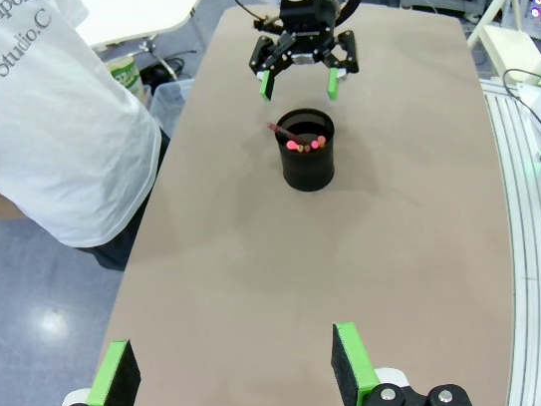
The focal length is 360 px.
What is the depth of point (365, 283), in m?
0.474
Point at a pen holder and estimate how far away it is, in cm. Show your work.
Position in the image: (308, 171)
Edges: (305, 109), (305, 191)
Apparent size = 191 - 109 = 82 px
Actual size: about 12.3 cm
Distance from the camera = focal length * actual size / apparent size = 360 * 12.3 / 82 = 54.0 cm
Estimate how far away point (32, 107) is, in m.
0.506
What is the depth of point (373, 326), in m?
0.448
